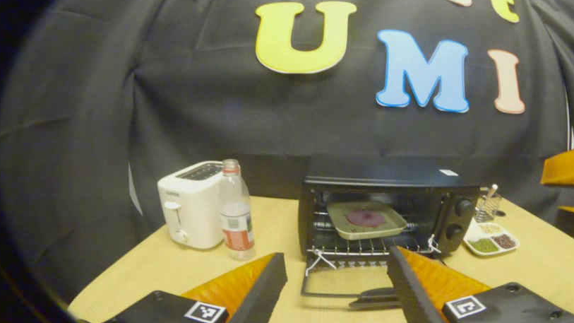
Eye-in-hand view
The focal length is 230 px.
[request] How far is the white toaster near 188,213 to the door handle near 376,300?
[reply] 0.392 m.
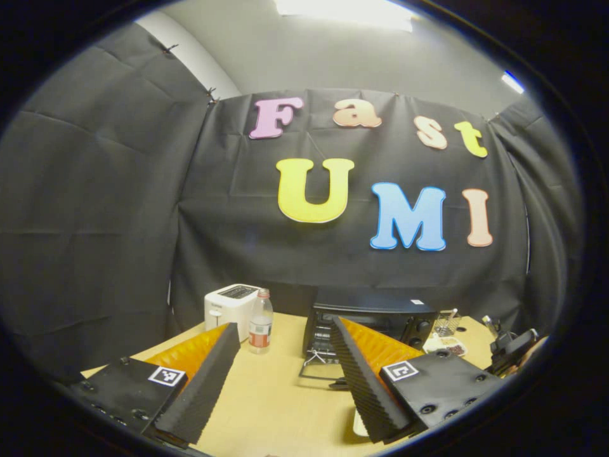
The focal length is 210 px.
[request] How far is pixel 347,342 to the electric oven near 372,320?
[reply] 0.434 m.
